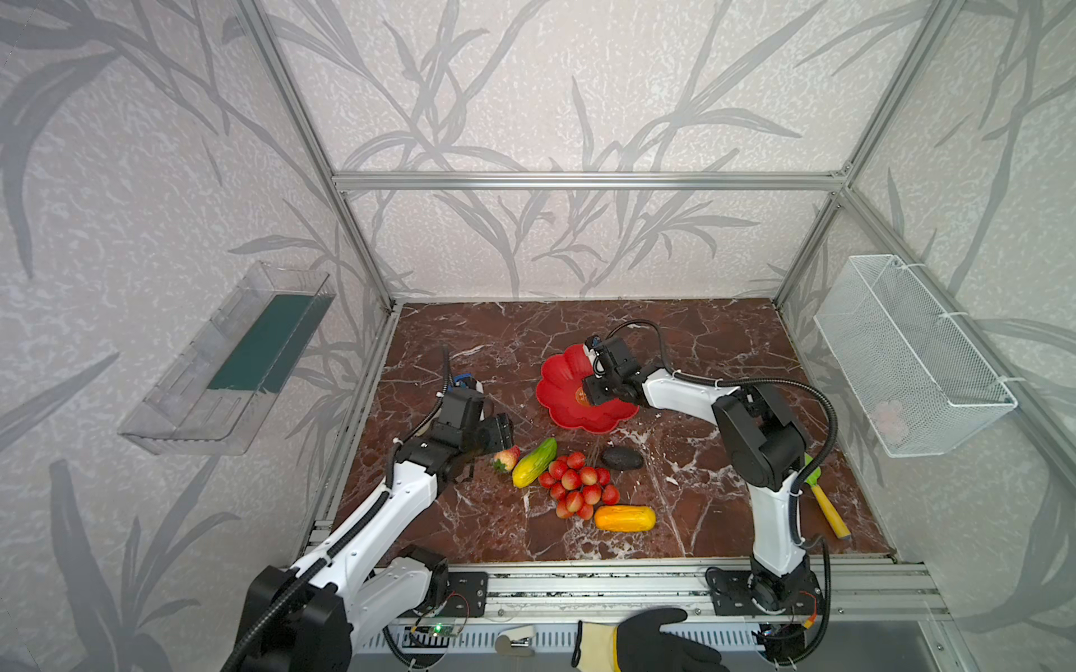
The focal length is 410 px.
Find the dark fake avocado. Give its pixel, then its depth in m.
(618, 458), 0.874 m
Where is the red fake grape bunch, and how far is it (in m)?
(574, 489), 0.831 m
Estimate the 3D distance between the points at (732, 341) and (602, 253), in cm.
43.9
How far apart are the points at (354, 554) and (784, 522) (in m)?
0.565
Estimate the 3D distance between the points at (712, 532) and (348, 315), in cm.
100.6
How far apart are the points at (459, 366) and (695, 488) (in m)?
0.644
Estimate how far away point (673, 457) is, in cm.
93.0
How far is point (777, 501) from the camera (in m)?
0.571
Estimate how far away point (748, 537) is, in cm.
82.5
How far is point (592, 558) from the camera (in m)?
0.799
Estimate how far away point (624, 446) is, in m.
0.949
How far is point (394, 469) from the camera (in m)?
0.555
